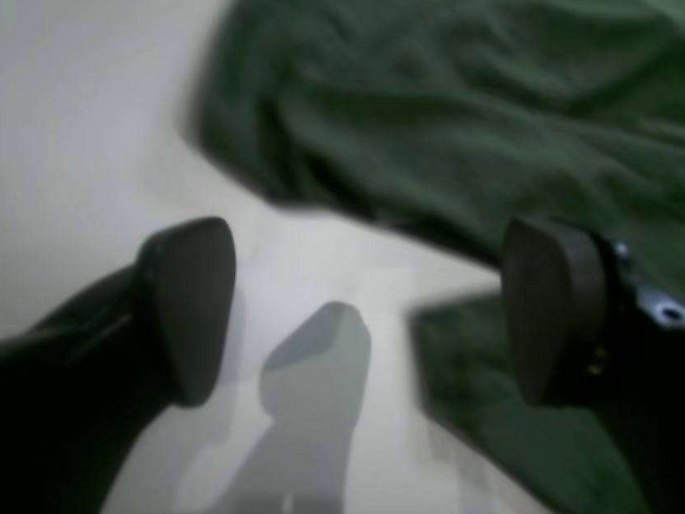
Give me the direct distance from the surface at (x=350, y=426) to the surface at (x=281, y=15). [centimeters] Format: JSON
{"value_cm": 15.1}
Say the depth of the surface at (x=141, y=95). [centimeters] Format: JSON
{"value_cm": 14.9}
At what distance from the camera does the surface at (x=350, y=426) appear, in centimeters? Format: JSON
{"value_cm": 15.2}
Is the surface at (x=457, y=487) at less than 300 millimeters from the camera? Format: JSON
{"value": true}
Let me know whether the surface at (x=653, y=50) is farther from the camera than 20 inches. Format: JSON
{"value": false}
